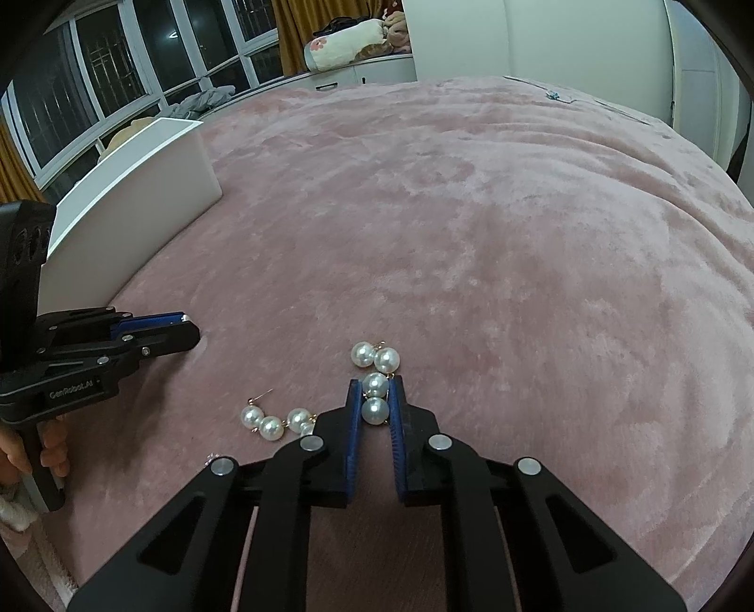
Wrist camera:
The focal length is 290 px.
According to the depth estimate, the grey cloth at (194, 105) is 128.0 centimeters from the camera.
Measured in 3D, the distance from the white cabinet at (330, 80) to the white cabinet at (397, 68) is 37.4 centimeters.
